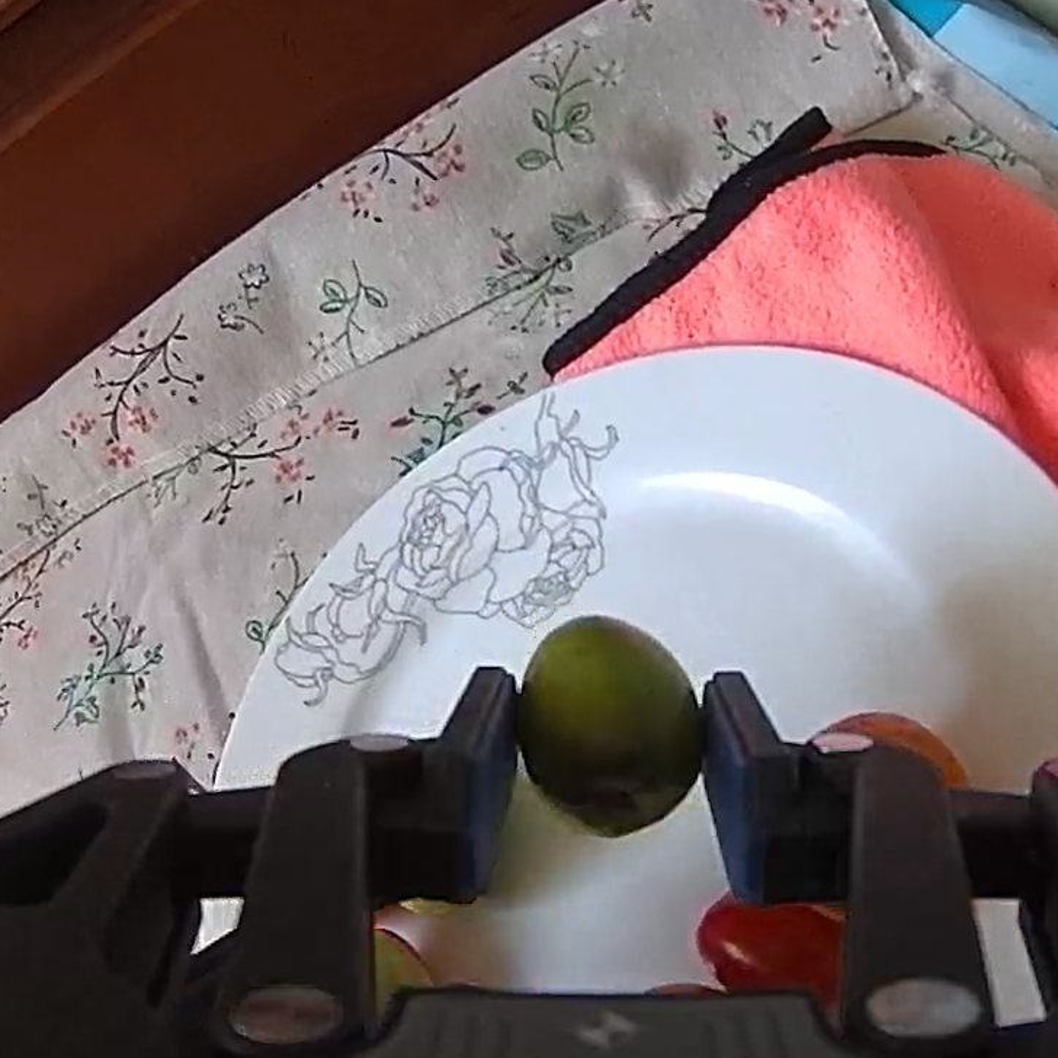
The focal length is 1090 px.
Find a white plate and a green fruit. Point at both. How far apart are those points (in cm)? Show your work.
White plate: pixel (816, 529), depth ≈ 21.5 cm
Green fruit: pixel (614, 733), depth ≈ 13.0 cm
Offset in the image plane ≈ 4.5 cm
Depth offset = 21.5 − 13.0 = 8.5 cm
Total distance = √(offset in the image plane² + depth offset²) = √(4.5² + 8.5²) = 9.6 cm
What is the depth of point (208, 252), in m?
0.355
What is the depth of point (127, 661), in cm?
29.8
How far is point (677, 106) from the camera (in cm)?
33.0
